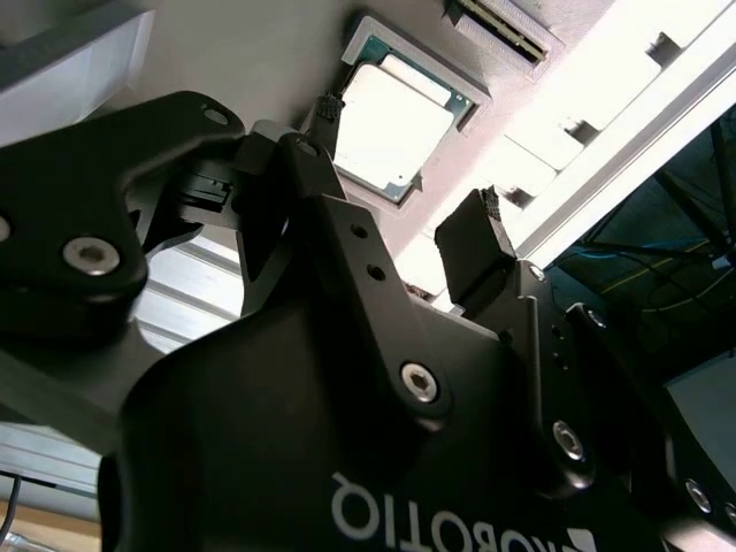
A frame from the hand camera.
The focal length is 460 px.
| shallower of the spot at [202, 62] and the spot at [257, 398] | spot at [257, 398] |
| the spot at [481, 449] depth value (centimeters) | 7.8 |
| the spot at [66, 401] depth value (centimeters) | 6.2 |
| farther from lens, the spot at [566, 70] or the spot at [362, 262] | spot at [566, 70] |
